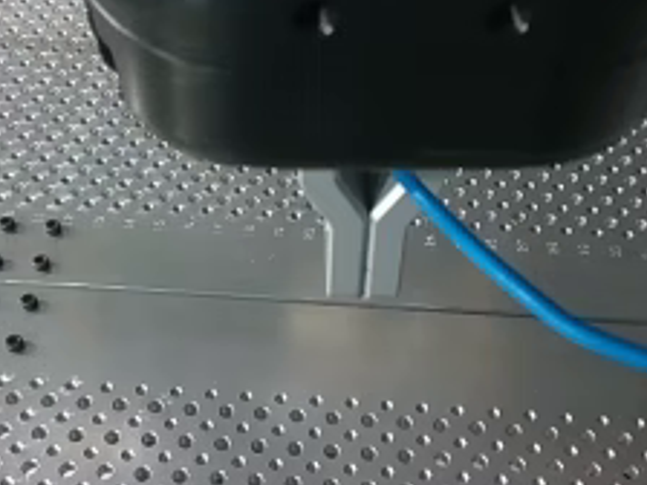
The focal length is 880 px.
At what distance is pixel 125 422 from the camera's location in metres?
0.483

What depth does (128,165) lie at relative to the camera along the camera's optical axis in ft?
2.005

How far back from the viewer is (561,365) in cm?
52.1

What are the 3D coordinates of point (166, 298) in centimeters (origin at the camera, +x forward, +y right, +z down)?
(53.8, -9.7, 3.5)

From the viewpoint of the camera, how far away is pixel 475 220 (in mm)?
592

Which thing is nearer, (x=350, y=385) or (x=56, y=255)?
(x=350, y=385)

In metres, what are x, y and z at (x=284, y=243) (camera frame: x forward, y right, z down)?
(0.570, -0.025, 0.001)

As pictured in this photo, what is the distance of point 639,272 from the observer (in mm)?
568

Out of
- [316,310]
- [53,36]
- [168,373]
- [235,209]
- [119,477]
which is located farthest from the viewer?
[53,36]

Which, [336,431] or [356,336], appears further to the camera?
[356,336]

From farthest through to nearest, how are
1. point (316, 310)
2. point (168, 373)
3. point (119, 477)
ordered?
point (316, 310)
point (168, 373)
point (119, 477)

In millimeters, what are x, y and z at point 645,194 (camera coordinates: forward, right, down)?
(612, 222, -33)

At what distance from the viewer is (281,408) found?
494 millimetres

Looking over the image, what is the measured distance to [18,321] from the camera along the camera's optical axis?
0.522m

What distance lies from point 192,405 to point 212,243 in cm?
11.7

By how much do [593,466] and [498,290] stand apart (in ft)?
0.399

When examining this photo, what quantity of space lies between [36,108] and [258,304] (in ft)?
0.804

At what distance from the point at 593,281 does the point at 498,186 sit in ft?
0.312

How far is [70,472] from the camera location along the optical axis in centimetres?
46.9

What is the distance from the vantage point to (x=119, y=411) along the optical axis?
492 mm

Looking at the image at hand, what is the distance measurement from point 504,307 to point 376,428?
0.118 m

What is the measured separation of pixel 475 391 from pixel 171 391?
0.569 feet

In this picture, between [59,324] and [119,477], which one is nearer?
[119,477]
